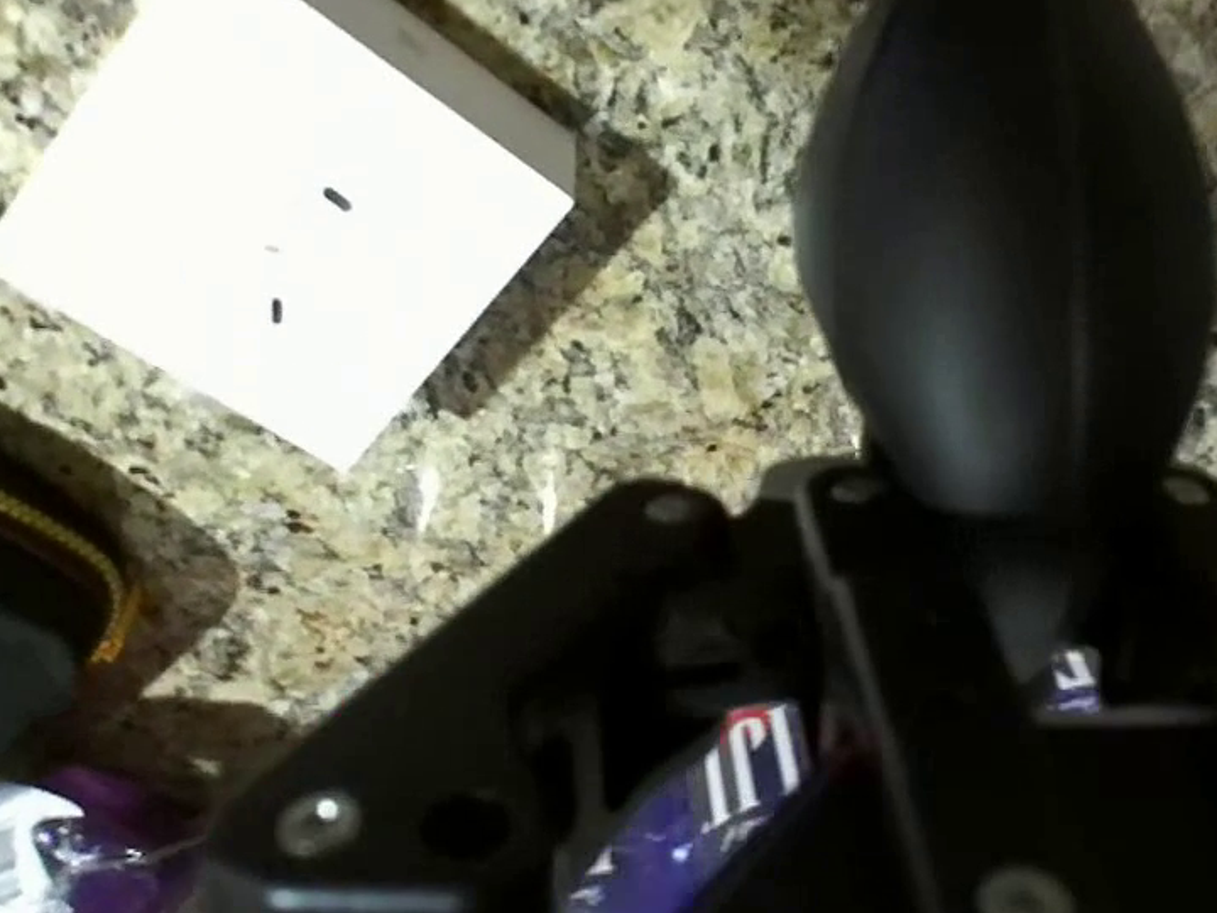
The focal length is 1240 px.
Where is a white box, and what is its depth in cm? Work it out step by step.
Position in the image: (281, 190)
Opposite edges: (105, 59), (484, 311)
Apparent size = √((484 − 105)² + (311 − 59)²) = 455 px
Actual size ≈ 10.0 cm
Distance = focal length × actual size ÷ apparent size = 1240 × 10.0 ÷ 455 = 27.3 cm
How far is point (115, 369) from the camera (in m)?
0.357
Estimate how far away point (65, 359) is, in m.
0.354
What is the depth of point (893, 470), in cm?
13.1
